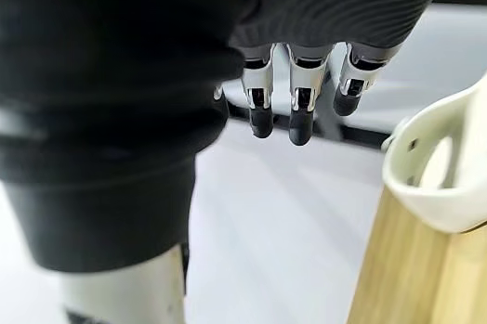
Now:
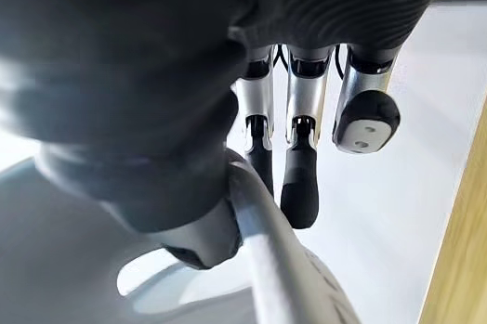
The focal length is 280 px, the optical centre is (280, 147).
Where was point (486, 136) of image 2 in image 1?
[374, 254]
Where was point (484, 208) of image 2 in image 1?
[373, 310]
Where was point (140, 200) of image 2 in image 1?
on the gripper
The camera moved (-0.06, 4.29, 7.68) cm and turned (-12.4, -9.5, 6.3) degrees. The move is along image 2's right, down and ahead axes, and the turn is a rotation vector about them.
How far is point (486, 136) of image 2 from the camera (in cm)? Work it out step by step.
In image 1: (374, 254)
Lens distortion: small
Corrected for the turn = (374, 254) rotated by (12.4, 9.5, -6.3) degrees = (431, 181)
Shift in x = 431 − 486 = -55 px
Pixels from centre = 431 − 280 = 151 px
Depth = (focal length × move right − pixels from centre × move ahead) ÷ shift = (280 × (-0.06) − 151 × 7.68) ÷ (-55) = (-16.8 − 1159.68) ÷ (-55) = -1176.48 ÷ (-55) = 21.4 cm
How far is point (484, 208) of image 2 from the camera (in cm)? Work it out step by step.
In image 1: (373, 310)
Lens distortion: small
Corrected for the turn = (373, 310) rotated by (12.4, 9.5, -6.3) degrees = (431, 233)
Shift in x = 431 − 484 = -53 px
Pixels from centre = 431 − 280 = 151 px
Depth = (focal length × move right − pixels from centre × move ahead) ÷ shift = (280 × (-0.06) − 151 × 7.68) ÷ (-53) = (-16.8 − 1159.68) ÷ (-53) = -1176.48 ÷ (-53) = 22.2 cm
